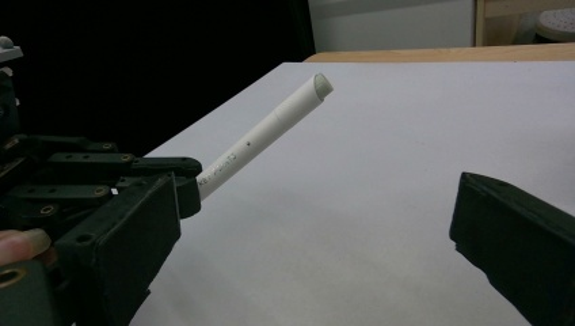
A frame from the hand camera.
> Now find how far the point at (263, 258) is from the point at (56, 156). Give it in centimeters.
16
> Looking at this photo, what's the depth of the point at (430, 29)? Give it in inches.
53
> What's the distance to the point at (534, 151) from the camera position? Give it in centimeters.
23
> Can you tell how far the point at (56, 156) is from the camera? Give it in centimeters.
17
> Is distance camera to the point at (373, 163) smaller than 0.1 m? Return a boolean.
False
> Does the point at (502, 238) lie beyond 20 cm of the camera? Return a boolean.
False
